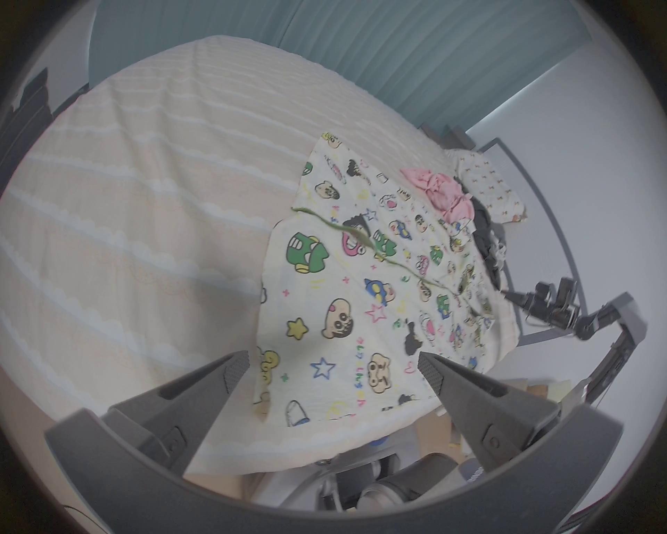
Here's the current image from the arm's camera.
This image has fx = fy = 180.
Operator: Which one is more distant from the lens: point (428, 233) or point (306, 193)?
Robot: It would be point (428, 233).
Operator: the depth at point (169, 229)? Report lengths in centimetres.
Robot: 13.7 cm or so.
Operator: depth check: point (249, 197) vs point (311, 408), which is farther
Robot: Point (249, 197) is deeper.
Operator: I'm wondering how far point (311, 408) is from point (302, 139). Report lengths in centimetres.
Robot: roughly 40.2 cm
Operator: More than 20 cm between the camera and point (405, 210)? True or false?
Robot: True.
